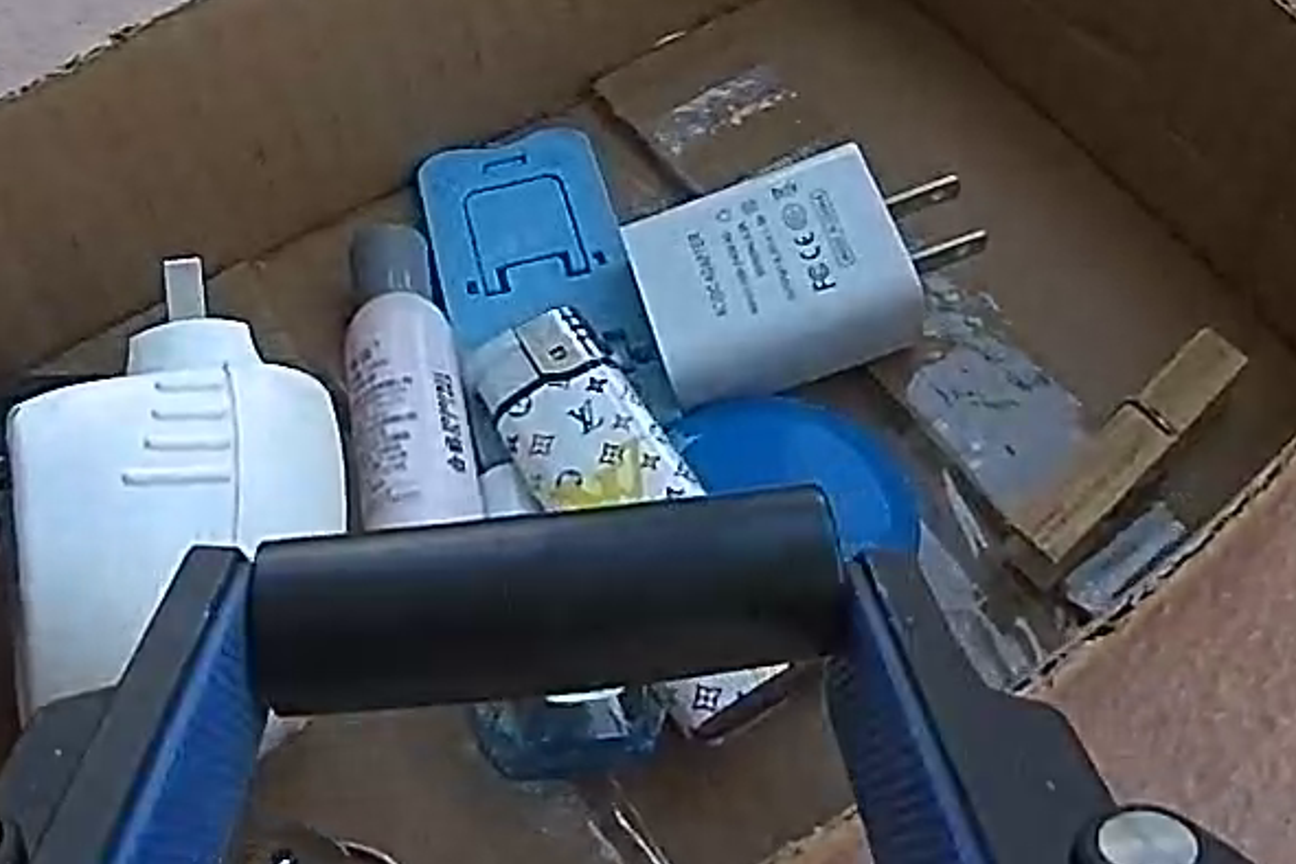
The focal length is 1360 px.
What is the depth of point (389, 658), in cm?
11.6
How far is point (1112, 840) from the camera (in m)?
0.07
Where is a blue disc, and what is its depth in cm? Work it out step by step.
Position in the image: (737, 444)
Edge pixels: (689, 413), (920, 519)
Apparent span = √((920 − 689)² + (519 − 413)²) = 254 px
True span ≈ 4.3 cm
Depth = focal length × true span / apparent span = 1360 × 4.3 / 254 = 23.0 cm
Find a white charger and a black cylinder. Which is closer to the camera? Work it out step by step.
White charger: pixel (786, 275), depth ≈ 23.0 cm
Black cylinder: pixel (566, 601), depth ≈ 11.7 cm
Depths: 11.7 < 23.0
Closer: black cylinder
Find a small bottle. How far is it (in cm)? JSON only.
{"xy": [408, 433], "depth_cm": 22.0}
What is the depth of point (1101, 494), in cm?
21.1
